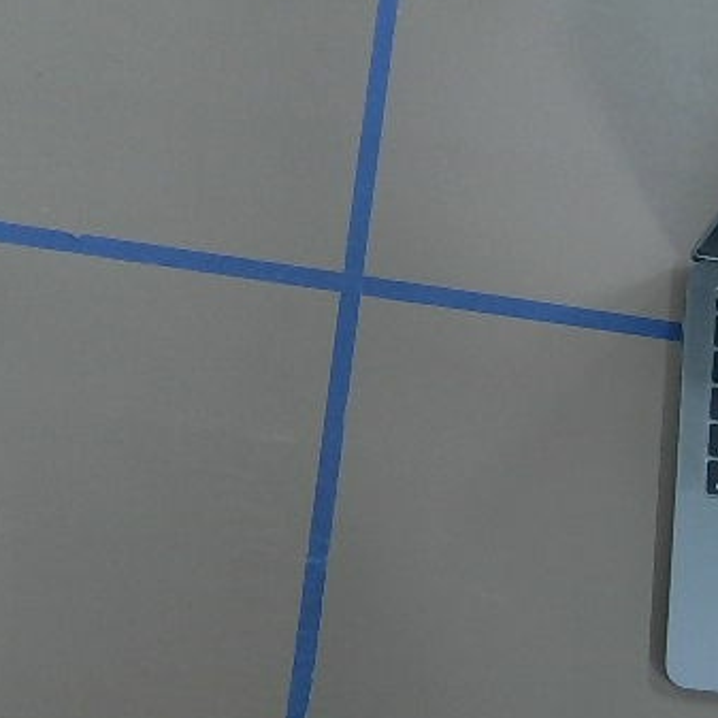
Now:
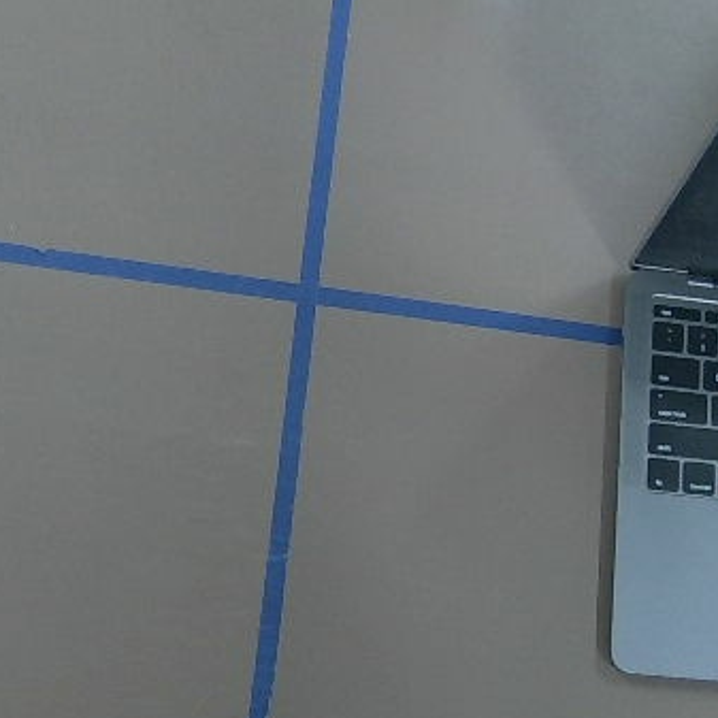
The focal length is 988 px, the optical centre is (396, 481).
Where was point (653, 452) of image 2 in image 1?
[713, 454]
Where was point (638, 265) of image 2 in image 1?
[700, 256]
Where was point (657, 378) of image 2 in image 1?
out of view
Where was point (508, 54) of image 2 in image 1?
[565, 31]
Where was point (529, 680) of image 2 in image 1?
[578, 693]
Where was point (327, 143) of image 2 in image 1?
[373, 125]
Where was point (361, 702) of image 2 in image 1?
[401, 712]
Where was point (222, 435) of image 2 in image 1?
[261, 431]
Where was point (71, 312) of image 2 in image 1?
[106, 300]
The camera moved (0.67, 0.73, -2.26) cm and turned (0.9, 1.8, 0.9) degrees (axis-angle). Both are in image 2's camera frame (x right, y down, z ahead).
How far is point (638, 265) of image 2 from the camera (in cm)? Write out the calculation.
Same point in image 1: (700, 256)
Lens distortion: small
With the camera's turn undone = (700, 256) rotated by (-0.9, -1.8, -0.9) degrees = (662, 270)
Disparity in x = 662 - 638 = 24 px
Pixels from centre = 662 - 396 = 266 px
Depth = (focal length · move right - pixels from centre · move ahead) / disparity = (988 · 0.67 - 266 · (-2.26)) / 24 = (661.96 - (-601.16)) / 24 = 1263.12 / 24 = 52.6 cm
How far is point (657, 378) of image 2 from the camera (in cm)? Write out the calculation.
Same point in image 1: out of view, so can't triangulate
Depth by eye ≈ 52.3 cm
